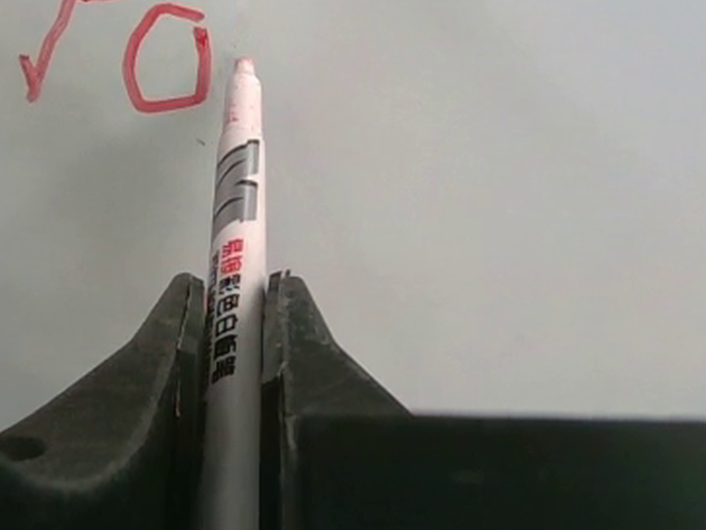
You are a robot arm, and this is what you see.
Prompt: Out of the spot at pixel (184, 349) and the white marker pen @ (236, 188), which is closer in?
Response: The nearer one is the spot at pixel (184, 349).

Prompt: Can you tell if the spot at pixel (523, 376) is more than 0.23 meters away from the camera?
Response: Yep

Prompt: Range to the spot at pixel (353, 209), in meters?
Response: I'd say 0.245 meters.

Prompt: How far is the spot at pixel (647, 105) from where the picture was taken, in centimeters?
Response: About 23.6 centimeters.

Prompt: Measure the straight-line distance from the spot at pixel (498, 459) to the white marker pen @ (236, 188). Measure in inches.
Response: Straight line: 4.2 inches.

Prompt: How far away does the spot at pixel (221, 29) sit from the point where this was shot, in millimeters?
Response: The spot at pixel (221, 29) sits about 202 millimeters away.

